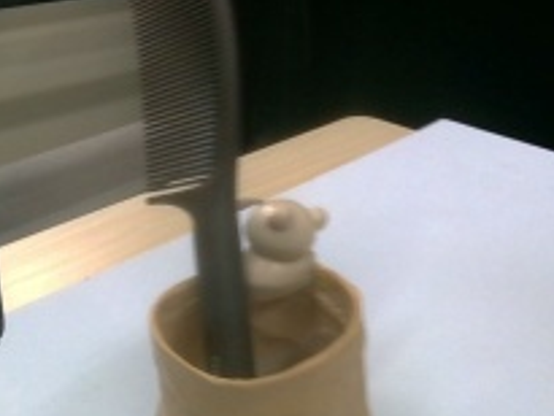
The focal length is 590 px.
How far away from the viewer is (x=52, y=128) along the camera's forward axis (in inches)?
57.97

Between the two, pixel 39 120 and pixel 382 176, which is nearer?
pixel 382 176

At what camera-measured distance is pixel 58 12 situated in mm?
1359

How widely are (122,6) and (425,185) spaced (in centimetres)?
124.5

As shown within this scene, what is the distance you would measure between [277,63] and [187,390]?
125.7cm

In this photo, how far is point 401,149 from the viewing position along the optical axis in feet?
1.715

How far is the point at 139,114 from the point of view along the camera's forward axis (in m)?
1.662

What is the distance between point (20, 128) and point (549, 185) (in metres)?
1.272

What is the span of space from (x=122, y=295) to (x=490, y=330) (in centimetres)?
20.0

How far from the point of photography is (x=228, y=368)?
0.688ft

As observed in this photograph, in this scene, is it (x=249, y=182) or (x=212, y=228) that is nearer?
(x=212, y=228)

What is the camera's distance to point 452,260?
37.9 centimetres

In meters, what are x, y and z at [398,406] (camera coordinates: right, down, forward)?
(0.054, 0.089, 0.274)

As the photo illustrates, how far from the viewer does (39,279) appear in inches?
14.70

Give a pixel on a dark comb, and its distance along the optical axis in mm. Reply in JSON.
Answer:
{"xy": [190, 93], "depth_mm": 209}

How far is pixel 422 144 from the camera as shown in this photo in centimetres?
53.6

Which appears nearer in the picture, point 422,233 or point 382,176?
point 422,233

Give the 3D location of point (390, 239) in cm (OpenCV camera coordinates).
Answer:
(7.4, 2.0, 39.6)
